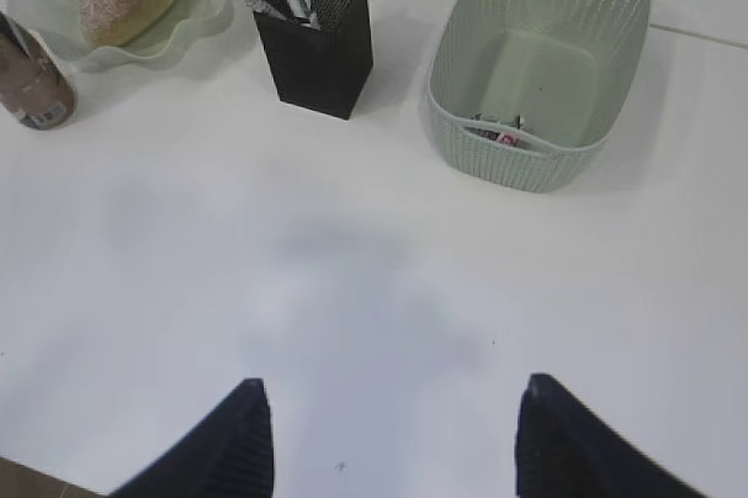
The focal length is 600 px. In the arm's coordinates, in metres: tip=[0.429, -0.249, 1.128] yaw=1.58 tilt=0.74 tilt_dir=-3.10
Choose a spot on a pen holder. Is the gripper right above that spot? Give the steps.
Pen holder: pixel (322, 67)
Where the gripper would land: (396, 443)
Offset right in the image ≈ -0.059 m
Offset up in the image ≈ 0.307 m
Image right, in the arm's axes = (cos(yaw), sin(yaw)) = (cos(1.58), sin(1.58)) = (-0.009, 1.000)
Image up, in the arm's axes = (-sin(yaw), cos(yaw)) = (-1.000, -0.009)
Move = offset right × image right + offset up × image up = -0.059 × (-0.009, 1.000) + 0.307 × (-1.000, -0.009) = (-0.306, -0.062) m
New position = tip + move = (0.429, -0.249) + (-0.306, -0.062) = (0.123, -0.311) m
Distance to move = √((-0.306)² + (-0.062)²) = 0.312 m
Lined up (within 0.02 m)? 0.312 ≥ 0.02, so no
